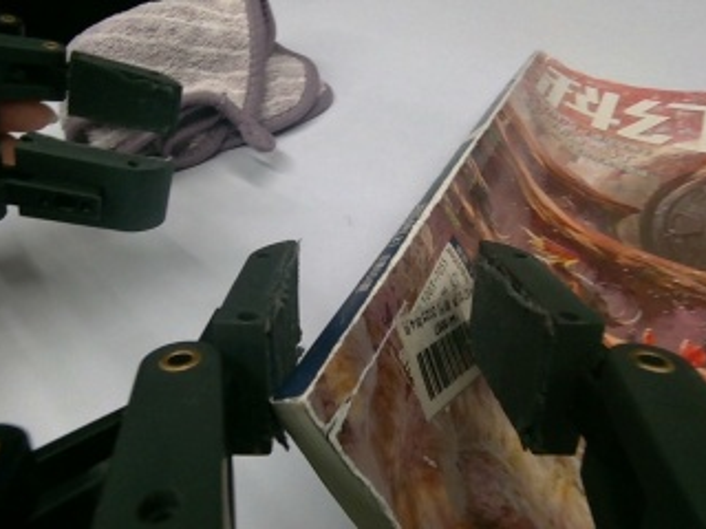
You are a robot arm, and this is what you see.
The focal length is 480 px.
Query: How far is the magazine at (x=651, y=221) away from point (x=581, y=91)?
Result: I'd say 3.9 inches.
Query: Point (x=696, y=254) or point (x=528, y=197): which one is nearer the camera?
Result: Point (x=696, y=254), I think.
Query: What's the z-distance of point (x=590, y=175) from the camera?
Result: Its depth is about 7.8 inches.
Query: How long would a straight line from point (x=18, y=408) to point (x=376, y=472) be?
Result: Estimated: 5.8 inches.
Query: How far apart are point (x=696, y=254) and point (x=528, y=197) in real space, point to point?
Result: roughly 2.3 inches
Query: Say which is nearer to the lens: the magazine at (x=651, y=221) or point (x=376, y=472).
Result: Point (x=376, y=472), by the look of it.
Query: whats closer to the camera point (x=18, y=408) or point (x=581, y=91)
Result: Going with point (x=18, y=408).
